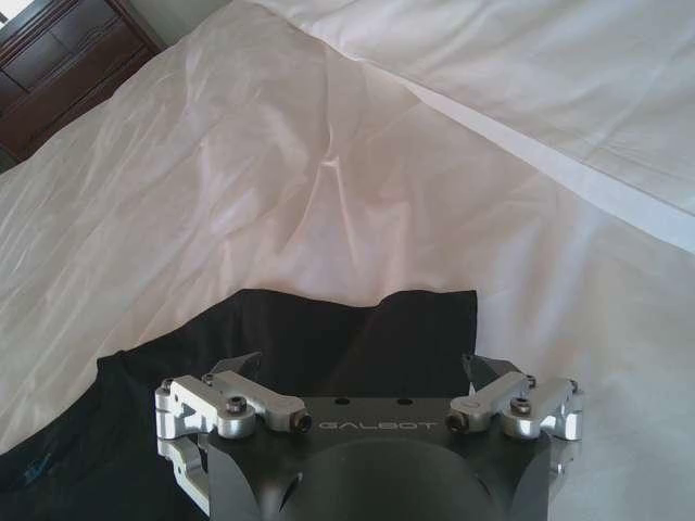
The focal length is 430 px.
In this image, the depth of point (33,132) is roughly 2.49 m.
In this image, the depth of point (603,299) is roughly 0.23 m.
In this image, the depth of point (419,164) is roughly 0.37 m.
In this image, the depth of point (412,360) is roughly 0.26 m.
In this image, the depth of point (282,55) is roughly 0.71 m.
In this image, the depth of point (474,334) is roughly 0.25 m.
